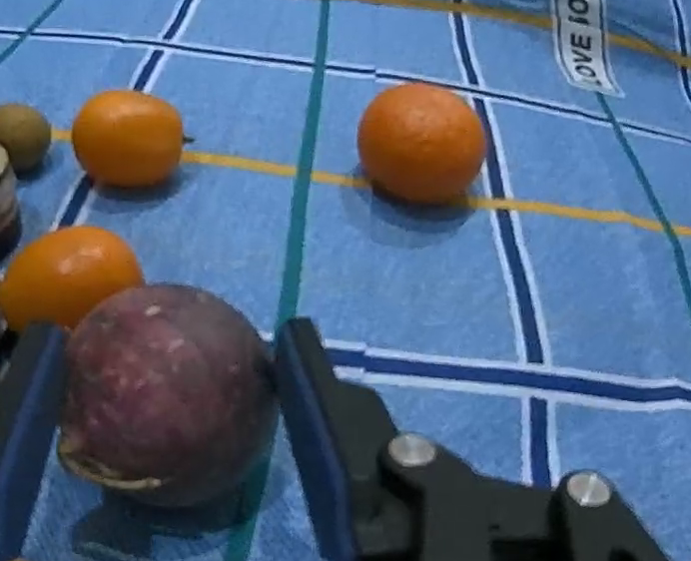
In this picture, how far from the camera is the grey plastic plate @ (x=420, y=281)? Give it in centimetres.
There isn't a grey plastic plate in this view.
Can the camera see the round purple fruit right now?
yes
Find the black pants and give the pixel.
I can't tell, because I don't see any black pants.
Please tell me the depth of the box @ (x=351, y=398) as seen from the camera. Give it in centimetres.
I don't see the box anywhere in the frame.
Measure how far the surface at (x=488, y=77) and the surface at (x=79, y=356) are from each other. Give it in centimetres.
24.8 centimetres
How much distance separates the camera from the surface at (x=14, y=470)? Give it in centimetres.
7.2 centimetres
